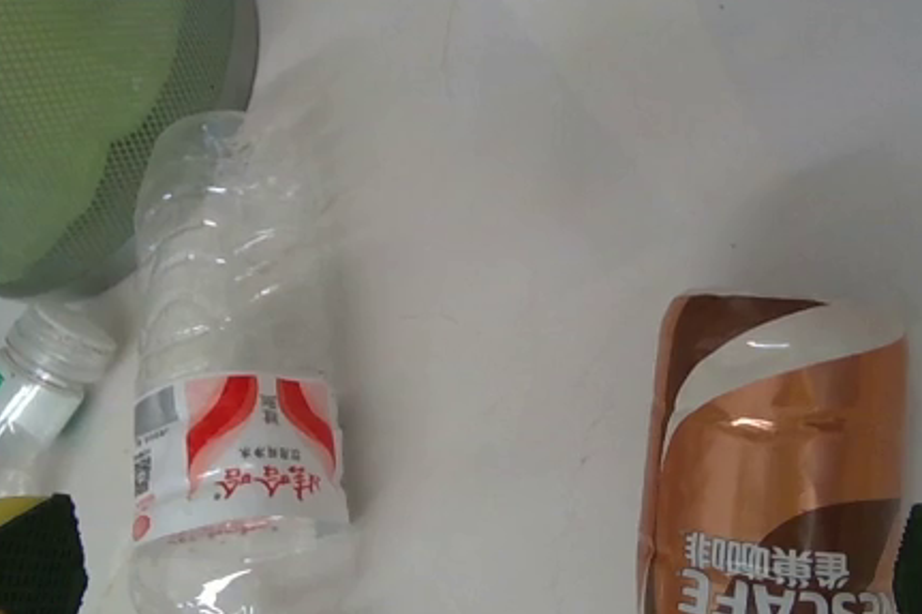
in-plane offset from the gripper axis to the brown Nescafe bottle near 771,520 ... 6 centimetres to the right and 6 centimetres down
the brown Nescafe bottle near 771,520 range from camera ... 18 centimetres
